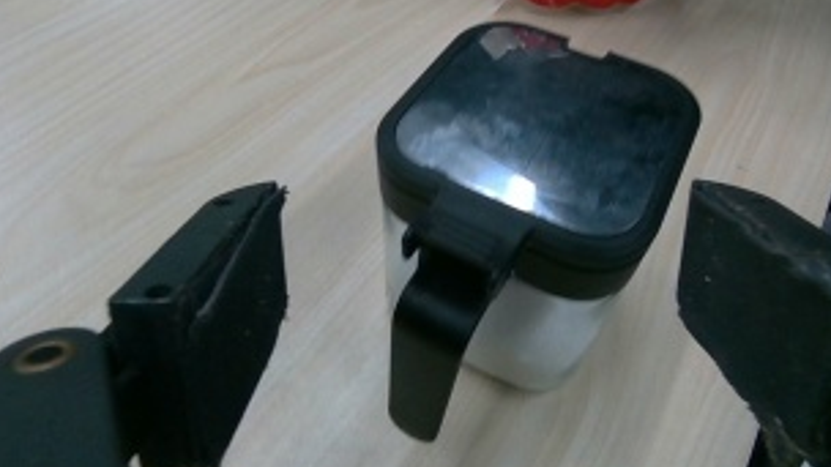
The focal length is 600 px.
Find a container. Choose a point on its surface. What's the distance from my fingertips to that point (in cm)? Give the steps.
Where the fingertips would meet: at (488, 214), depth ~ 11.4 cm
Container: at (537, 137), depth ~ 15.1 cm
Ahead = object depth - fingertip depth = 15.1 - 11.4 = 3.7 cm
Right of the fingertips ~ 1.6 cm
Down from the fingertips ~ -1.7 cm
Total distance = sqrt(ahead**2 + right**2 + down**2) = sqrt(3.7**2 + 1.6**2 + (-1.7)**2) = 4.4 cm
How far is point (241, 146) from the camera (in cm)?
26.4
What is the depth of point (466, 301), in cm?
13.9
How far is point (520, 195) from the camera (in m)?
0.140
